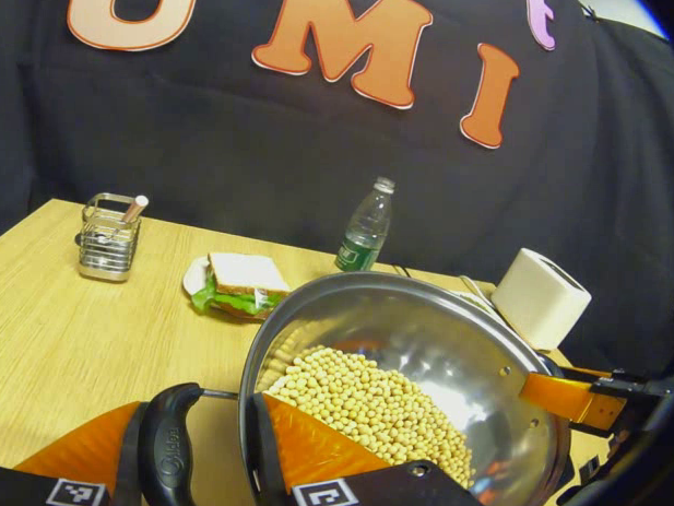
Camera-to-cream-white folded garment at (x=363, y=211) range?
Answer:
I don't see any cream-white folded garment in this image.
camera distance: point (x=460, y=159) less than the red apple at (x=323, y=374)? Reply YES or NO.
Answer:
This image doesn't seem to have a red apple in it.
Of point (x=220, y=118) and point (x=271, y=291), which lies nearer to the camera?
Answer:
Point (x=271, y=291) is in front.
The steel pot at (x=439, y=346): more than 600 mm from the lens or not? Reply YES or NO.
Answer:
NO
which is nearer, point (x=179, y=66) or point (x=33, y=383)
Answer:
That would be point (x=33, y=383).
